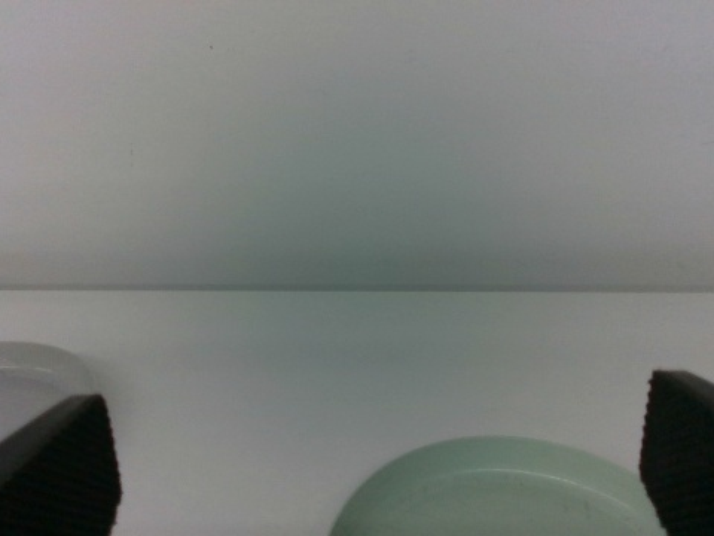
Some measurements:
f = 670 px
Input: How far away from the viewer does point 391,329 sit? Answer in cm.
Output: 55.6
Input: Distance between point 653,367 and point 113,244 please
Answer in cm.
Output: 48.6
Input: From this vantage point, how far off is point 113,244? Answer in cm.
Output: 64.6
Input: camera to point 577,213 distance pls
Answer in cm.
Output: 62.7
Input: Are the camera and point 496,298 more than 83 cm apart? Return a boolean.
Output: False
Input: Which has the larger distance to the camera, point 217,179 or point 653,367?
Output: point 217,179
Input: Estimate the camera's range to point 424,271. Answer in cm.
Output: 65.4
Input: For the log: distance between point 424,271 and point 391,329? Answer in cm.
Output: 11.5
